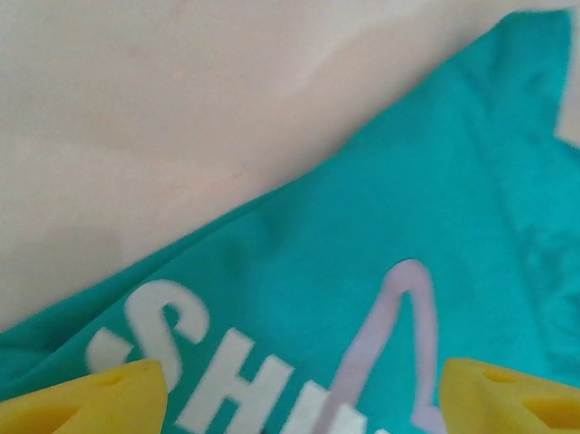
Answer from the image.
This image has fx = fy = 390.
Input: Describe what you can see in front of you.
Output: A teal fabric garment with white lettering and a pale purple line design lies on a plain, light-coloured surface. My two yellow gripper fingers show at the bottom corners of the view. The picture is slightly blurry.
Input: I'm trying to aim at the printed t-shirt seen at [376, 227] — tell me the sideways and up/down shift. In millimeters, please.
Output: right: 29 mm and up: 8 mm
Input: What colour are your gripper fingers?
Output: My gripper fingers are yellow.
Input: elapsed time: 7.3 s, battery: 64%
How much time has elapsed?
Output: 7.3 s
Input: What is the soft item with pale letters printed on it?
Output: A piece of clothing, likely a T-shirt
